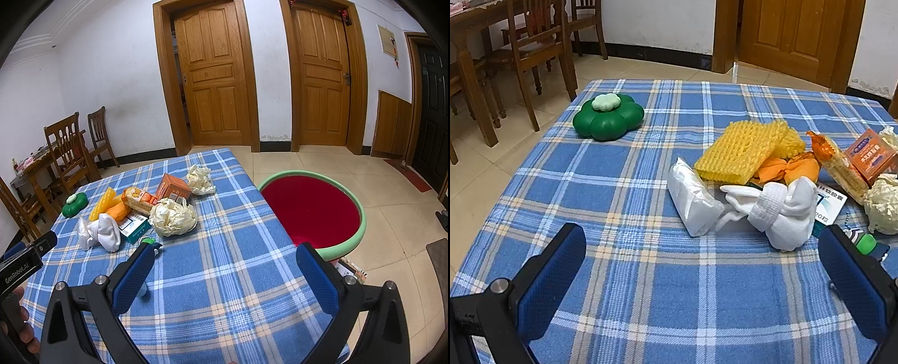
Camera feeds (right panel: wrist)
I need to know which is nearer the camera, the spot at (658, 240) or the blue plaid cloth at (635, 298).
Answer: the blue plaid cloth at (635, 298)
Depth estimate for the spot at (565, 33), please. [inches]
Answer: 52.0 in
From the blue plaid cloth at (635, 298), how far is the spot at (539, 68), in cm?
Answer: 252.2 cm
